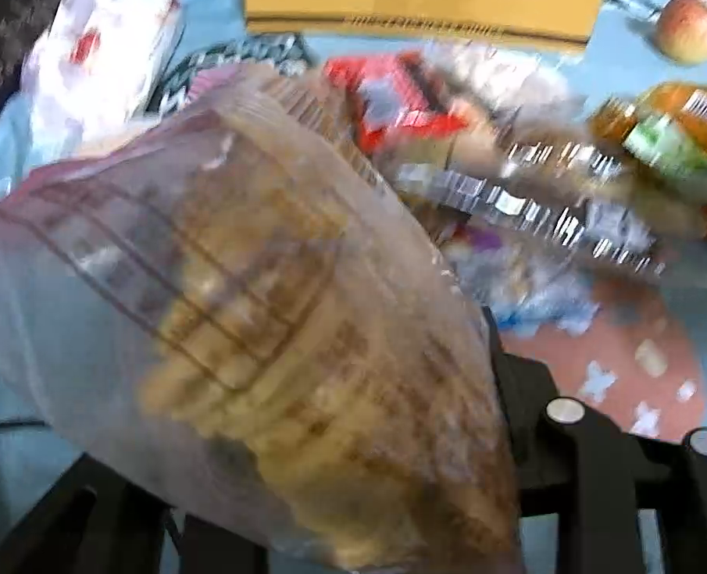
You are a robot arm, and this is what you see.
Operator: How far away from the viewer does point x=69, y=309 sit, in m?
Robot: It's roughly 0.049 metres from the lens.
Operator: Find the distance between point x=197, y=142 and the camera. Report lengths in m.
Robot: Estimated at 0.067 metres.
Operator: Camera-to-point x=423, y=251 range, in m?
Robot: I'd say 0.093 metres.
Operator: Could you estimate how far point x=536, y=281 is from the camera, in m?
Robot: The depth is 0.217 metres.
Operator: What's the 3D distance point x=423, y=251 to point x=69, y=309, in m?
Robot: About 0.065 metres apart.
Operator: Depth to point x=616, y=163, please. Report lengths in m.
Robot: Its depth is about 0.235 metres.
